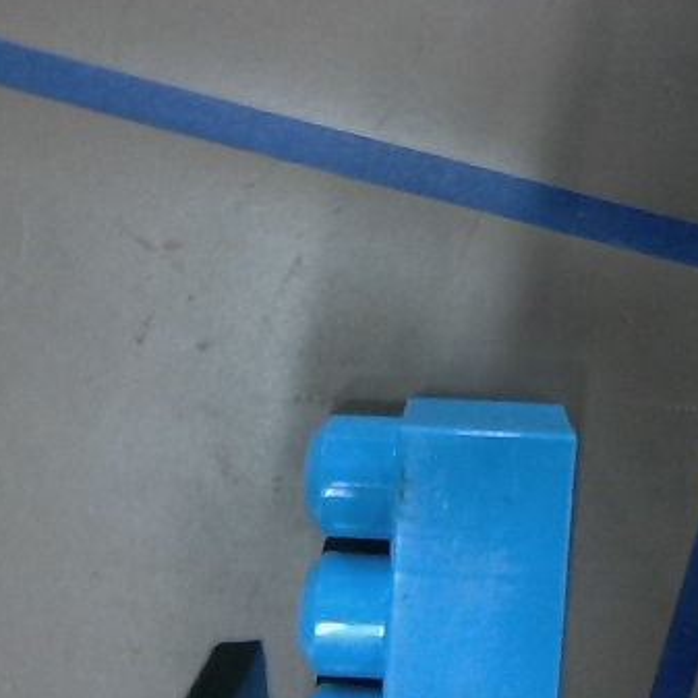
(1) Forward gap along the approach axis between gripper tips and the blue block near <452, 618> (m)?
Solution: approx. 0.04 m
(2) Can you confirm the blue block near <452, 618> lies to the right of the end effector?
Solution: no
